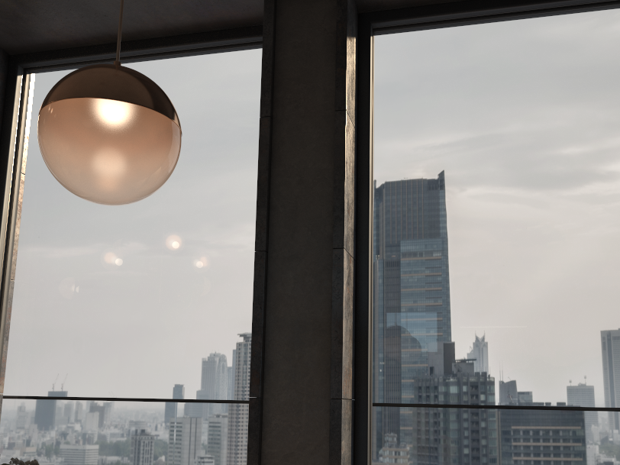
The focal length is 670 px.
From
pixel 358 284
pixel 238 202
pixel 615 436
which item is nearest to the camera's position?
pixel 615 436

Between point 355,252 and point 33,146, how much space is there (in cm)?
185

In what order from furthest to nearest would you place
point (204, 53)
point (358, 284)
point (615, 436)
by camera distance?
point (204, 53), point (358, 284), point (615, 436)

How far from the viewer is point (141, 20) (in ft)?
11.1

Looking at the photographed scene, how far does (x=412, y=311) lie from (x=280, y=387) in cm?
66

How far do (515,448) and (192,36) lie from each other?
2465mm

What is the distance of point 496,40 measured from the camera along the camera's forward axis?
3.10 meters

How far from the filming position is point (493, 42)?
10.2 feet

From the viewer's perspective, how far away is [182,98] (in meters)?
3.45

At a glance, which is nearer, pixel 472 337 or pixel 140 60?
pixel 472 337

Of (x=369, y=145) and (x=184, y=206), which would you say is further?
(x=184, y=206)

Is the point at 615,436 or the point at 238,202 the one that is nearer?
the point at 615,436

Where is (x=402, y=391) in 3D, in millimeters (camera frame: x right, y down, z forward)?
(391, 674, 2816)

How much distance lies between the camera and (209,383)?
3039mm

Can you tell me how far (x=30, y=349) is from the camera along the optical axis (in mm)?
3316

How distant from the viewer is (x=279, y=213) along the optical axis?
113 inches

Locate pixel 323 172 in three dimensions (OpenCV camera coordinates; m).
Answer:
(0.06, -0.25, 2.86)

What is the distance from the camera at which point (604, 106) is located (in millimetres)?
2905

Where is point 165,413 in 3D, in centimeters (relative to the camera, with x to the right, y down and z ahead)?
(-67, 83, 306)

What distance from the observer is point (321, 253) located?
9.11ft

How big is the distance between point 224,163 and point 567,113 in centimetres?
157

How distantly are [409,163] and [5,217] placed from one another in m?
2.09

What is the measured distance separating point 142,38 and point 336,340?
194 centimetres
